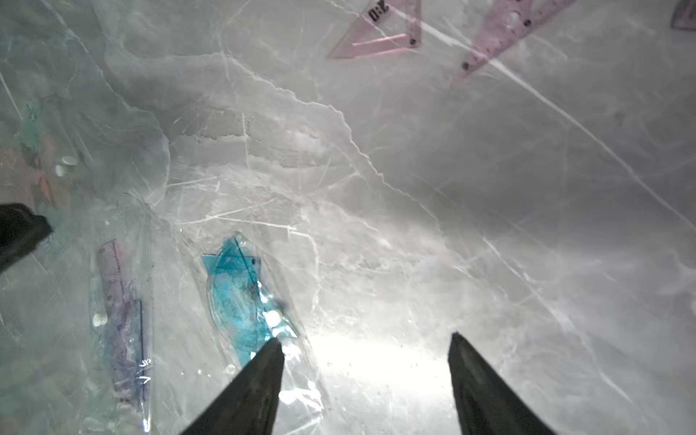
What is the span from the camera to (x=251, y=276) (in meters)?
0.23

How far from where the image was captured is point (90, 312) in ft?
0.92

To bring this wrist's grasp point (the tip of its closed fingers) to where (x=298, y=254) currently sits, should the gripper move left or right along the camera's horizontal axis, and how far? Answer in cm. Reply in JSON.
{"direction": "left", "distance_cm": 5.3}

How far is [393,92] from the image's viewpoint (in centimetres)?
19.9

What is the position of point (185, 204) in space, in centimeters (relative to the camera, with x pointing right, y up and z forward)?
(-18.0, 0.7, 25.1)

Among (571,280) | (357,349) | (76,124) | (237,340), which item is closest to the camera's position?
(571,280)

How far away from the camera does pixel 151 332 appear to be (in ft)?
0.84

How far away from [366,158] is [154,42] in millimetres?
280

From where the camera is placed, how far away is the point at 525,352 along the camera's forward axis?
6.63 inches

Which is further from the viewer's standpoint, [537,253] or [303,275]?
[303,275]

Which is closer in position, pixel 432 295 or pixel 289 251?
pixel 432 295

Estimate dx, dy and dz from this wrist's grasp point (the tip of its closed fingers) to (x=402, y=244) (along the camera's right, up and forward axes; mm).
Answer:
(34, 26, 97)

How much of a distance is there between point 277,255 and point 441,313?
14.5 centimetres

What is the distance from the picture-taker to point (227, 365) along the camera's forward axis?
0.754 feet

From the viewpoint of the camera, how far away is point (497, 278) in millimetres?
174

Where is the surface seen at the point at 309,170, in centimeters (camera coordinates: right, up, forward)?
(-4.3, 3.4, 21.6)

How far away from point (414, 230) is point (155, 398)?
310 millimetres

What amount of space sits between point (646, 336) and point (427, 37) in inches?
9.53

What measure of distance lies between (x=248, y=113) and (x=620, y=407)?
1.152ft

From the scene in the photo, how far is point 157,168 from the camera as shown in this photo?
0.26 meters

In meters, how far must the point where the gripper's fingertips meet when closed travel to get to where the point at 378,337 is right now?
0.11

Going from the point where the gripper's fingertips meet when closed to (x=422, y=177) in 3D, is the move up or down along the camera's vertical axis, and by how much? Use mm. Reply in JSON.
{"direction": "up", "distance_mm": 76}

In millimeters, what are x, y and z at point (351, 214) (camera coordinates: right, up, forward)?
(-6, -2, 204)

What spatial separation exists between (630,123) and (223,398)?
10.04 inches

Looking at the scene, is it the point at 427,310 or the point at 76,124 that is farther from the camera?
the point at 76,124

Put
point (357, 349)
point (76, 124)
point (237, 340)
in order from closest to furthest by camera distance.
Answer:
point (357, 349), point (237, 340), point (76, 124)

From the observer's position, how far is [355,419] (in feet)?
0.65
